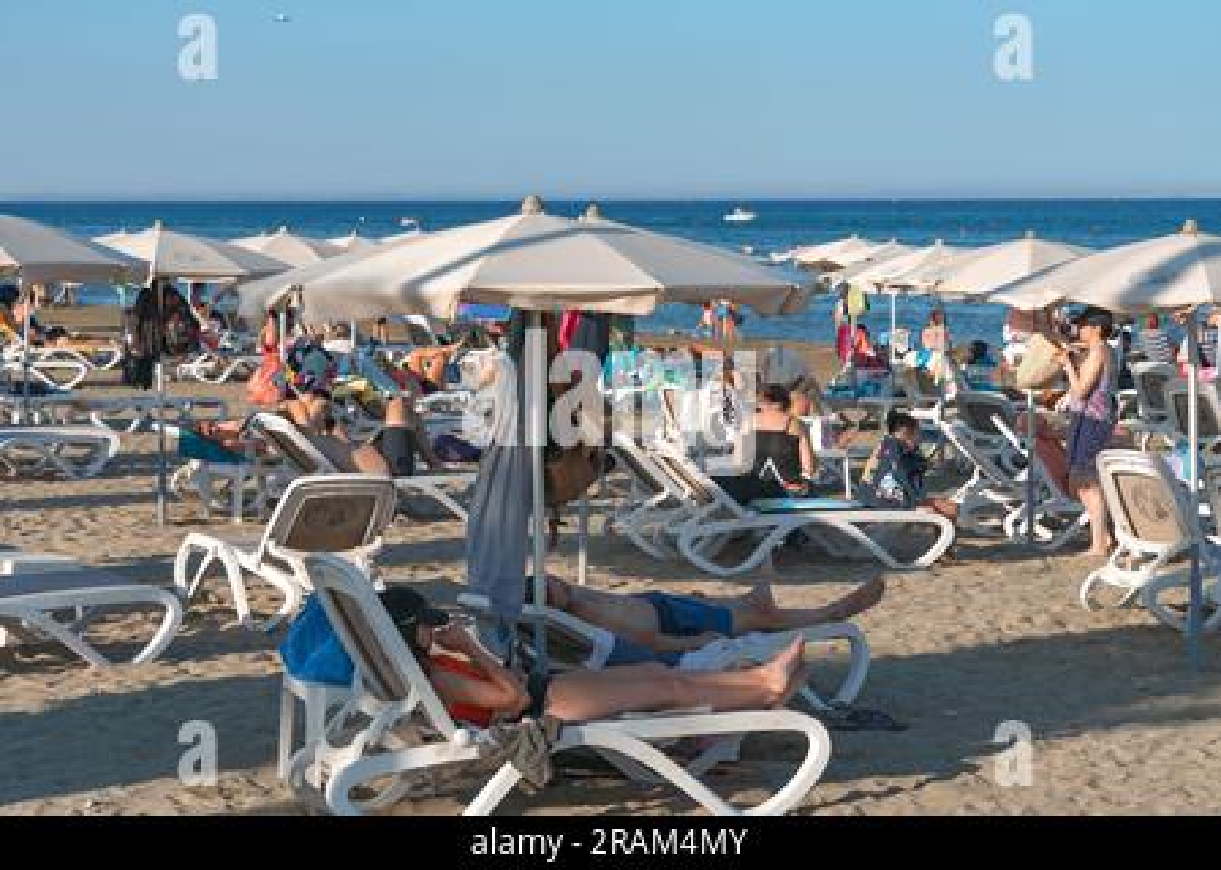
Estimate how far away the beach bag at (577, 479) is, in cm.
810.2
